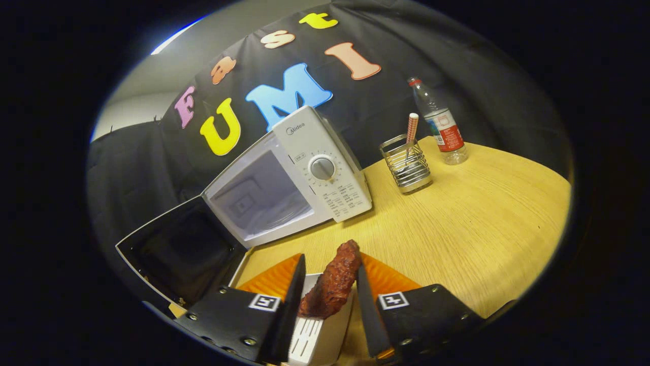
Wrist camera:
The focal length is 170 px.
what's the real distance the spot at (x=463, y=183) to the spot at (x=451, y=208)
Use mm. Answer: 71 mm
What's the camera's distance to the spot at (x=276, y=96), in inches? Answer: Approximately 25.0 in.
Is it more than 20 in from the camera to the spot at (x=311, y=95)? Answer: yep
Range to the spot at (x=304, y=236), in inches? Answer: Approximately 14.3 in.
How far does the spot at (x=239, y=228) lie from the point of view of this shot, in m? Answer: That's 0.398 m.
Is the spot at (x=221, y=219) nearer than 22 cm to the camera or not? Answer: nope
